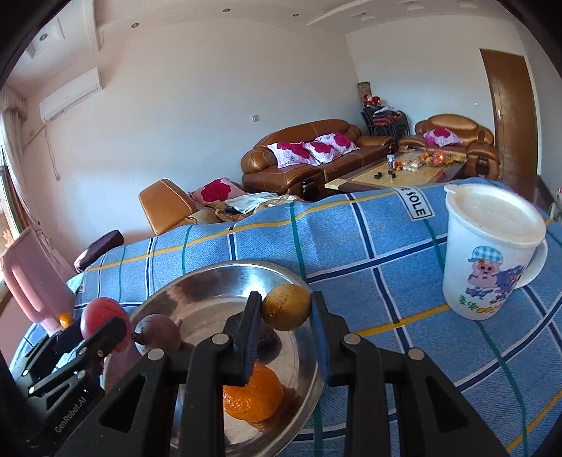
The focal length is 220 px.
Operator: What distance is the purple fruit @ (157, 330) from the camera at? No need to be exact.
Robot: 17 centimetres
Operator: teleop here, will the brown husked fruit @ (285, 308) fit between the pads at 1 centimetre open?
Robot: no
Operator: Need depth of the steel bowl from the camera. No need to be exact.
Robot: 25 centimetres
